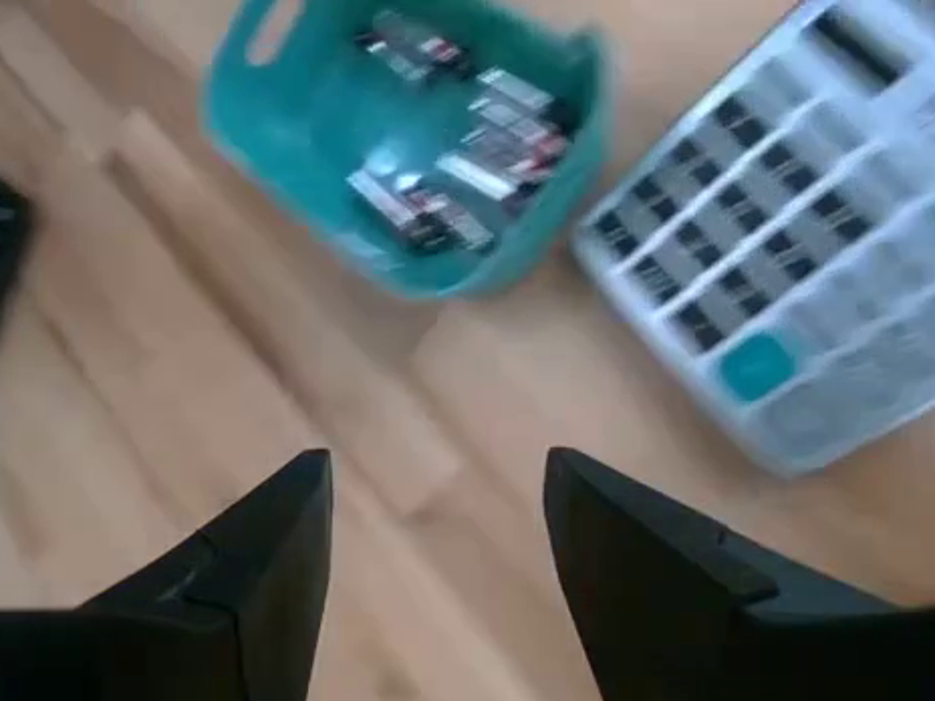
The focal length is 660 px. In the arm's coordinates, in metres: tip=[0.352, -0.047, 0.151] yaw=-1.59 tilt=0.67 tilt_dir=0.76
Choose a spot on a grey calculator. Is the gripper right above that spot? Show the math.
Grey calculator: at (796, 248)
Spot straight below the gripper: (613, 450)
Error right in the picture ~ 0.060 m
Error up in the picture ~ 0.063 m
Picture right, in the arm's axes = (cos(yaw), sin(yaw)) = (cos(-1.59), sin(-1.59)) = (-0.019, -1.000)
Picture up, in the arm's axes = (-sin(yaw), cos(yaw)) = (1.000, -0.019)
Move = error right * picture right + error up * picture up = 0.060 * (-0.019, -1.000) + 0.063 * (1.000, -0.019) = (0.062, -0.061) m
Goal = tip + move = (0.352, -0.047) + (0.062, -0.061) = (0.414, -0.108) m
Distance to move = sqrt(0.062**2 + (-0.061)**2) = 0.087 m
Lined up (within 0.02 m)? 0.087 >= 0.02, so no
